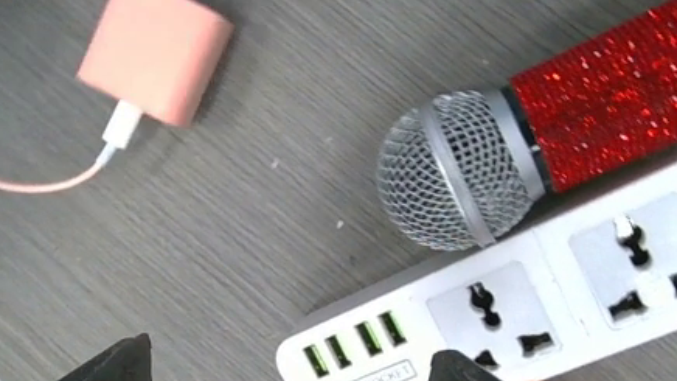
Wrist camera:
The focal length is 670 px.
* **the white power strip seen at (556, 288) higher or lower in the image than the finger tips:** Higher.
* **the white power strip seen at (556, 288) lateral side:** Right.
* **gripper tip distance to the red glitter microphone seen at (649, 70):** 13 cm.
